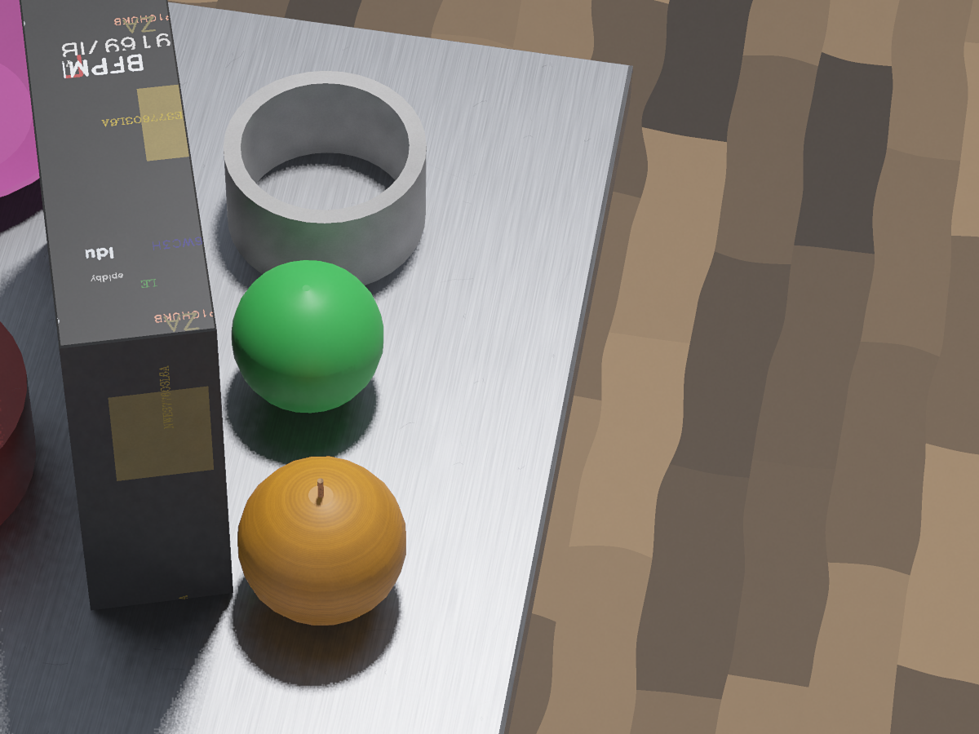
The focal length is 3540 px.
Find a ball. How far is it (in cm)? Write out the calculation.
Pixel: (307, 336)
Edge pixels: (231, 336), (383, 336)
Size in the image = 383 - 231 = 152 px
Real size: about 6.6 cm
Distance from the camera = focal length * real size / size in the image = 3540 * 6.6 / 152 = 153.7 cm
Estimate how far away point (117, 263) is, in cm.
137.8
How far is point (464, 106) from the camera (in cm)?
167.4
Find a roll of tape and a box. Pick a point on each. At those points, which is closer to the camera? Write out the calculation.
Roll of tape: pixel (323, 127), depth: about 164.0 cm
Box: pixel (130, 299), depth: about 136.6 cm
Comparison: 136.6 < 164.0
Closer to the camera: box
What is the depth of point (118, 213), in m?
1.393
